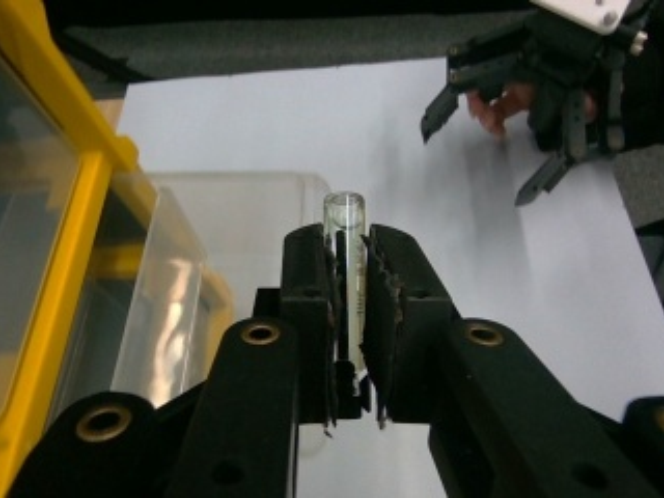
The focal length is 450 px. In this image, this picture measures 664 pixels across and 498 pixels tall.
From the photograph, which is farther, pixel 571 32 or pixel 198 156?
pixel 198 156

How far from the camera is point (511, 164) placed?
437mm

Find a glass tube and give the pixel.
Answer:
(345, 223)

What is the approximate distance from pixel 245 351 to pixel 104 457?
0.073 feet

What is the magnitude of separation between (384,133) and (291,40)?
41.61 inches

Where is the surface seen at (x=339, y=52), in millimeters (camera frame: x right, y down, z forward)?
(20, -578, 1325)

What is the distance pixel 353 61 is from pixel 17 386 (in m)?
1.317

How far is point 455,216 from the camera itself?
415 mm

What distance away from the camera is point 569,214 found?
0.409 m

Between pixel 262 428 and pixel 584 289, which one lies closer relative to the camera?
pixel 262 428

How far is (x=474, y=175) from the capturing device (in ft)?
1.427

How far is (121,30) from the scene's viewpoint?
1449 mm

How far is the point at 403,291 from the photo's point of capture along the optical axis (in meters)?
0.076

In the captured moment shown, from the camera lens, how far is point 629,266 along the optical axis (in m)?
0.384

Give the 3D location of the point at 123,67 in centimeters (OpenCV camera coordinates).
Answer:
(-58.9, -51.3, 122.4)

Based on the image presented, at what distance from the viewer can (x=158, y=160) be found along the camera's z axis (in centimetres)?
46.7

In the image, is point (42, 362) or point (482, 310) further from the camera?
point (482, 310)

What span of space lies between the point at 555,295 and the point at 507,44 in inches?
7.77
